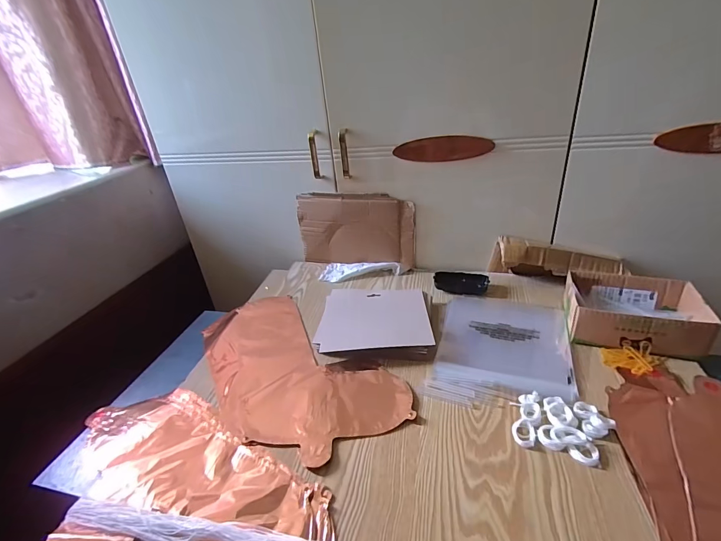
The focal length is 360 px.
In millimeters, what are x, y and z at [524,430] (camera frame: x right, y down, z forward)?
(218, 212, 485)

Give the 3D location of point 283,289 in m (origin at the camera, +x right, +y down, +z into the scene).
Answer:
(-0.180, 0.046, 0.854)

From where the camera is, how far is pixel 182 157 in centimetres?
102.4

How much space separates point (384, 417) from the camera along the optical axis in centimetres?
52.3

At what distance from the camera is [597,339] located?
601mm

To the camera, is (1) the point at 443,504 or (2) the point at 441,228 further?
(2) the point at 441,228

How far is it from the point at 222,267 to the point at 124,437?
711mm

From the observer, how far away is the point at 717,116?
640mm

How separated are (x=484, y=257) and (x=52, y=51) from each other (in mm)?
1306

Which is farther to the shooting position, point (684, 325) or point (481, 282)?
point (481, 282)

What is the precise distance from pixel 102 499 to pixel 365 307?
0.476m

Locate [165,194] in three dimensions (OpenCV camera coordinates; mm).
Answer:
(-631, -244, 1178)

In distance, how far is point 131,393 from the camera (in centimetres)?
63.5

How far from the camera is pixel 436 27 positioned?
2.218 ft

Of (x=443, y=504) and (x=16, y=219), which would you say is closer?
(x=443, y=504)

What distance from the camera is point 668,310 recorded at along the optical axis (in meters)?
0.645

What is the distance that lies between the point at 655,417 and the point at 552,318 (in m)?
0.253

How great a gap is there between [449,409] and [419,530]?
0.166m

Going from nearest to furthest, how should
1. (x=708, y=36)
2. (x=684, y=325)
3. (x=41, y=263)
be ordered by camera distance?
(x=684, y=325), (x=708, y=36), (x=41, y=263)

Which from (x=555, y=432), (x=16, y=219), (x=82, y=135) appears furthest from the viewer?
(x=82, y=135)

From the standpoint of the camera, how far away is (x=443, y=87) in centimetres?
71.1

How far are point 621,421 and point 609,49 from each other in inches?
23.07

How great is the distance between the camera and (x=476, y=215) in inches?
31.14
